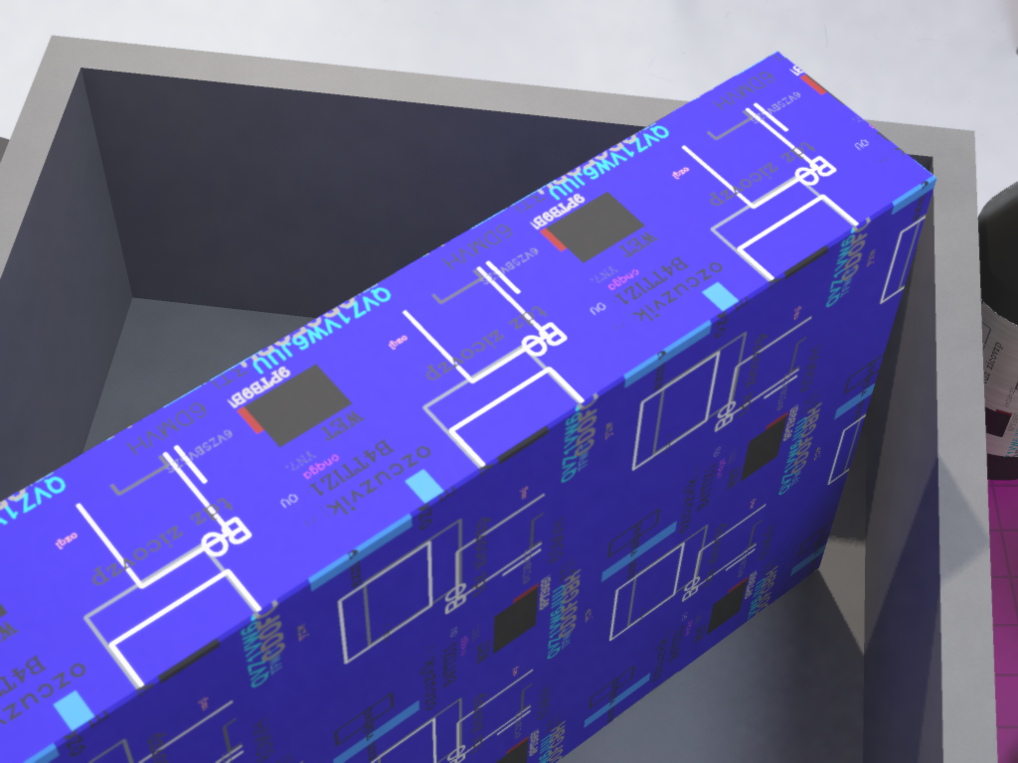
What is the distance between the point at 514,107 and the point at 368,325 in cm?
17.3

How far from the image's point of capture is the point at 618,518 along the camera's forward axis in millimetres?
480

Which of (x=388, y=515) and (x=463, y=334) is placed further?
(x=463, y=334)

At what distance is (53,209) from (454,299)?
19.6 cm

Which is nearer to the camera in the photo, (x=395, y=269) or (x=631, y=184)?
(x=631, y=184)

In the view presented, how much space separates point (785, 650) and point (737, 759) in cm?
4.3

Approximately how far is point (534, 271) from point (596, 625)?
4.86 inches

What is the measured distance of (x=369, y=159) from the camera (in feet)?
2.004

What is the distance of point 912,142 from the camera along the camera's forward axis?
1.906ft

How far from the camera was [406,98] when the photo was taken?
588mm

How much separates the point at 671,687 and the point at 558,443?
19.3 centimetres

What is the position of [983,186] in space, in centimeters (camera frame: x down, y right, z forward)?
(-19.1, 46.5, 180.1)

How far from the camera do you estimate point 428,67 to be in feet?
6.182

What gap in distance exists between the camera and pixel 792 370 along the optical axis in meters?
0.490

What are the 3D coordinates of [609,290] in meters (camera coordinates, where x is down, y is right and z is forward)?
(-0.022, 0.024, 0.442)

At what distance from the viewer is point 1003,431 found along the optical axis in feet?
2.055

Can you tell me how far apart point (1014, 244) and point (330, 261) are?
0.236 metres

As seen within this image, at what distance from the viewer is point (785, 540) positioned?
0.580 m

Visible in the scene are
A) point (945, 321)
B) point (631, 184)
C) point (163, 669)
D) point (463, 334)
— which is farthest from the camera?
point (945, 321)

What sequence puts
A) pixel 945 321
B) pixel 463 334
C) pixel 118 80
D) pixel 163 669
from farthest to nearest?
pixel 118 80, pixel 945 321, pixel 463 334, pixel 163 669

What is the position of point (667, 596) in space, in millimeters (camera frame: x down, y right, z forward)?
(64, 47, 543)

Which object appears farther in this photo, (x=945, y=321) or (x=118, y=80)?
(x=118, y=80)

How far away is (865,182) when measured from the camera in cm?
46.5
